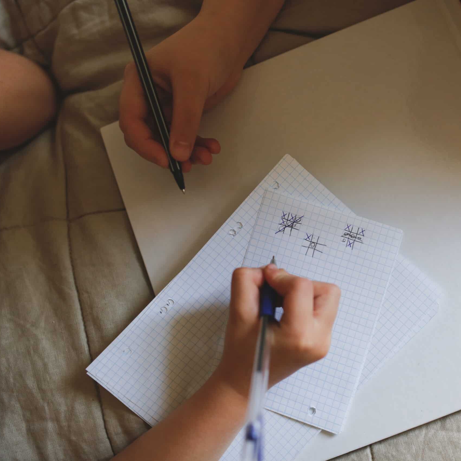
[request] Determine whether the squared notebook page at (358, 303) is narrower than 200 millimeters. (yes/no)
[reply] yes
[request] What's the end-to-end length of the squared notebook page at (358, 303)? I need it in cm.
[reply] 15.3 centimeters
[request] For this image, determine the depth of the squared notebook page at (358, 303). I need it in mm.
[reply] 336 millimeters
